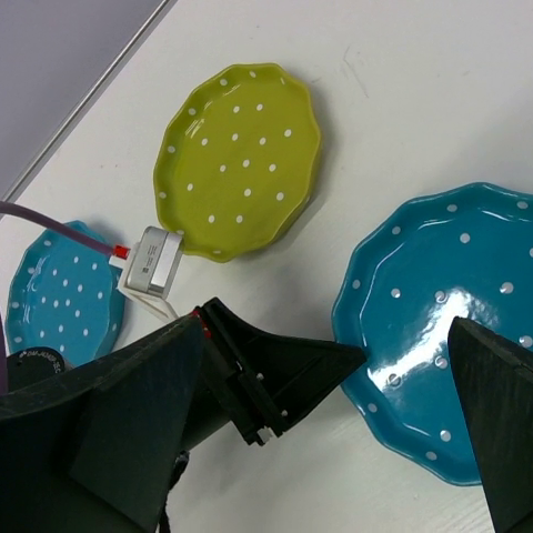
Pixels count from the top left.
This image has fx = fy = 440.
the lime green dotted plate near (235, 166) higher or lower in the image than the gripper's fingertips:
higher
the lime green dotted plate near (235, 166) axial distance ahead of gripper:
264mm
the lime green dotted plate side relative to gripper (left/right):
left
